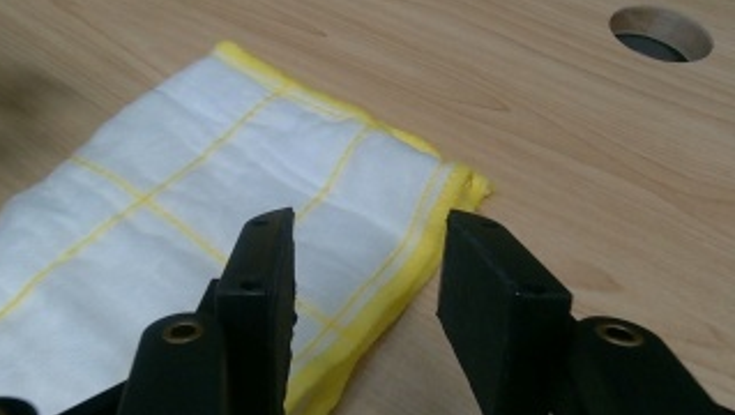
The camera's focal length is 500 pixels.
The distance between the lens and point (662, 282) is 7 inches.
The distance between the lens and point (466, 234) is 3 inches.
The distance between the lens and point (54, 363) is 5 inches.
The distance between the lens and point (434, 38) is 10 inches.
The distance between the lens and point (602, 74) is 10 inches.
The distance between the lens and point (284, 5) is 11 inches.
